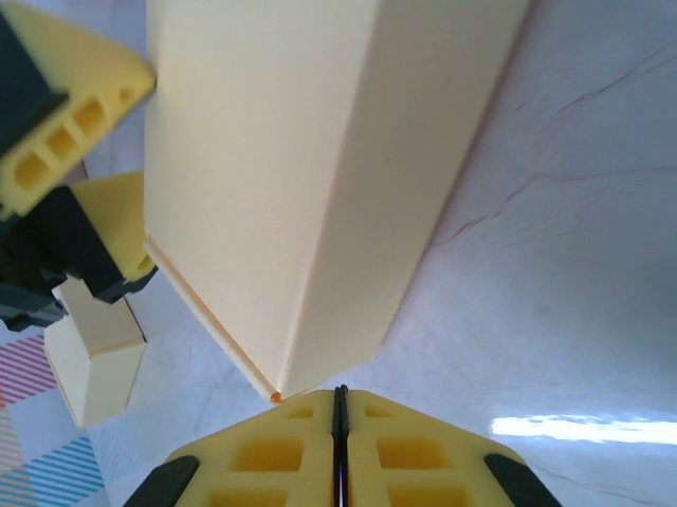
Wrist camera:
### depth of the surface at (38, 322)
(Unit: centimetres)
18.0 cm

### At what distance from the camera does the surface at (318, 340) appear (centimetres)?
12.1 cm

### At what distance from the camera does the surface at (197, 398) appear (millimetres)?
285 mm

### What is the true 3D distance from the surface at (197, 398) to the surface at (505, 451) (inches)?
10.3 in

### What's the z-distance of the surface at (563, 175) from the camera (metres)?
0.099 m

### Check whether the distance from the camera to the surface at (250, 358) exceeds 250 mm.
no

